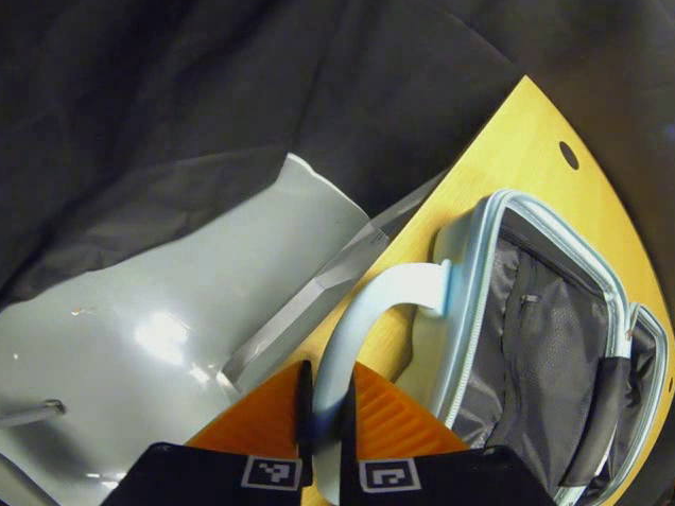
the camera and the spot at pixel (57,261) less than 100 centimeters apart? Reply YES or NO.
YES.
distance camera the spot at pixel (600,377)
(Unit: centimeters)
About 20.6 centimeters.
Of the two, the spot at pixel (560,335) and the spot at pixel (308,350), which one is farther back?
The spot at pixel (560,335).
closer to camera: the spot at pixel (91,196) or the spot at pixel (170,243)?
The spot at pixel (91,196).
